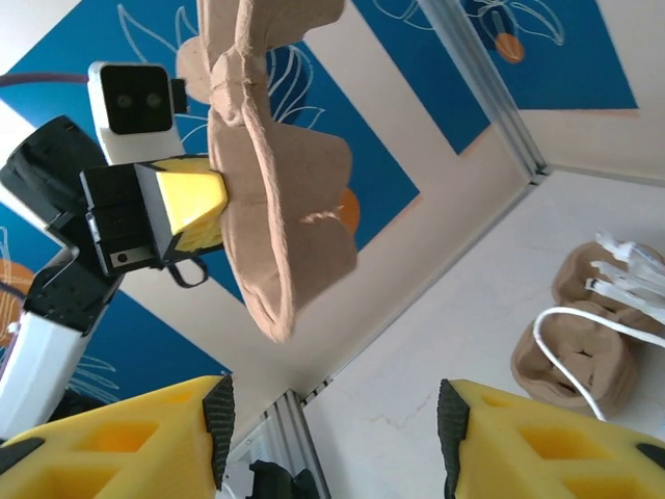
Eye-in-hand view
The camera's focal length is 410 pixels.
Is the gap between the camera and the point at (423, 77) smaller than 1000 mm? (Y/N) Y
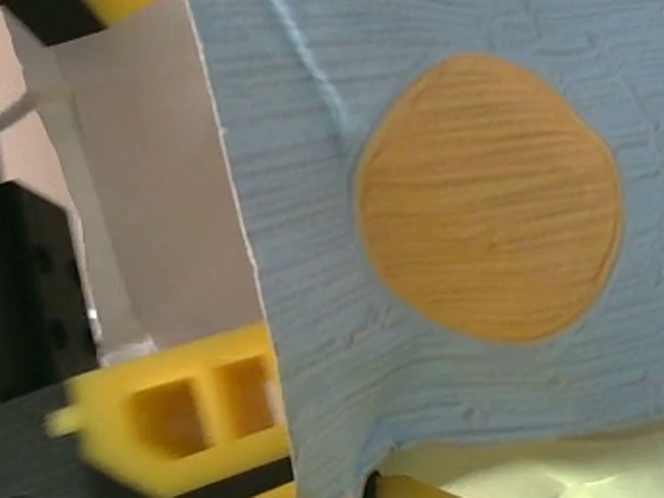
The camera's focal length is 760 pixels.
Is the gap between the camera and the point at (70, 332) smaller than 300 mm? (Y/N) Y
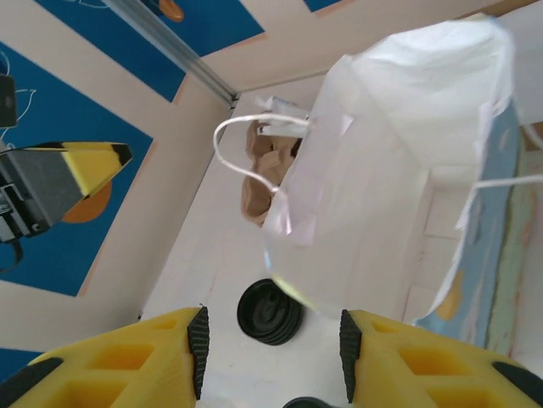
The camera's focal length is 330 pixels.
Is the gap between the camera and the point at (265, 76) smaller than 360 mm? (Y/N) N
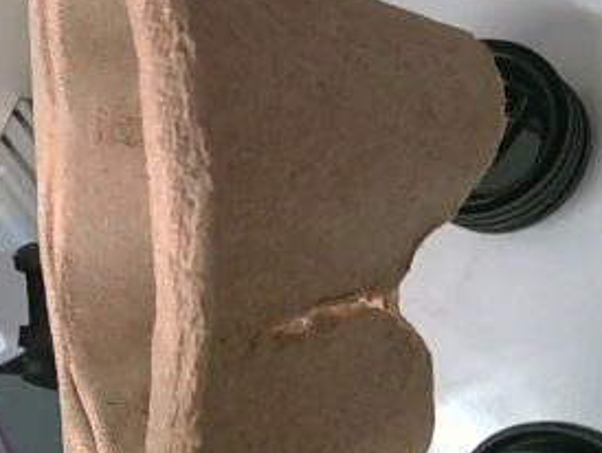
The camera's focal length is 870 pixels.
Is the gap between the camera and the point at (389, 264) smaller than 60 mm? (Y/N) N
